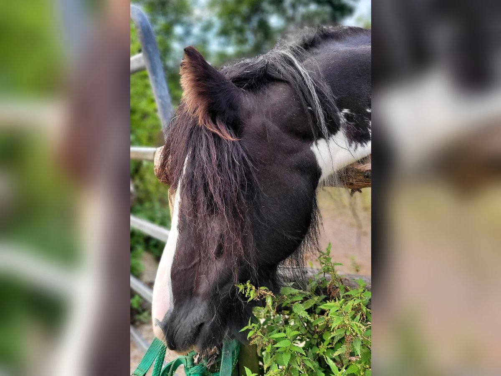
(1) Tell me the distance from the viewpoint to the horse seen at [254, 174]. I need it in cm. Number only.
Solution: 100.3
